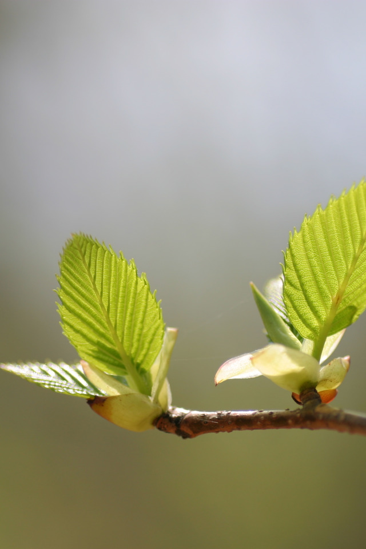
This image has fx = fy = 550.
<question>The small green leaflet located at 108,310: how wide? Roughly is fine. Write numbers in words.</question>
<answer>Sixteen millimetres.</answer>
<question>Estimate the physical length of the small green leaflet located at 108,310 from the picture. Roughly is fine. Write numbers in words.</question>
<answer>Thirty millimetres.</answer>
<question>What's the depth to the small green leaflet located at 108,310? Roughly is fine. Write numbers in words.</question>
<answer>Ninety-five millimetres.</answer>
